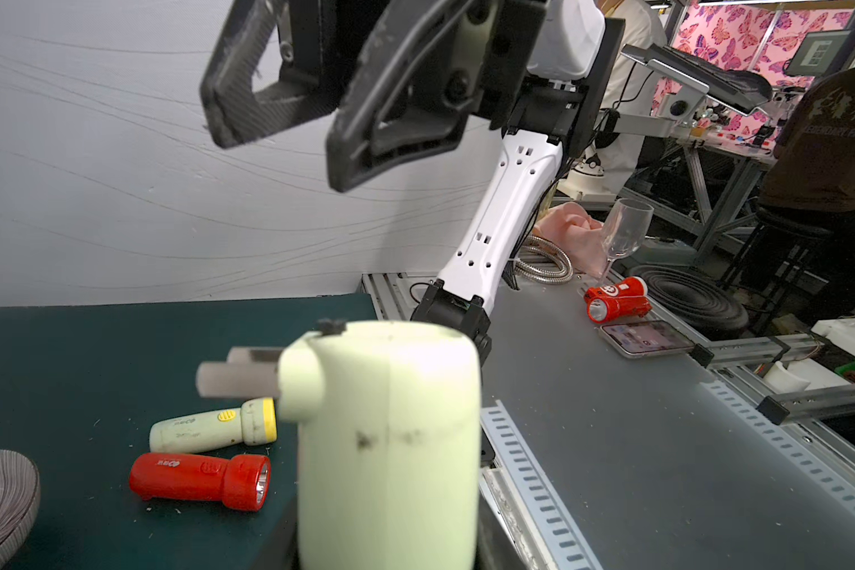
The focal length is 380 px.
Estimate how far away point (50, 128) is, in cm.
51.1
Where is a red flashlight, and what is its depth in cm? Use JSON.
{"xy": [166, 475], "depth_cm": 34.6}
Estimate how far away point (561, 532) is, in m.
0.371
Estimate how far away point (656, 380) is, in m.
0.567
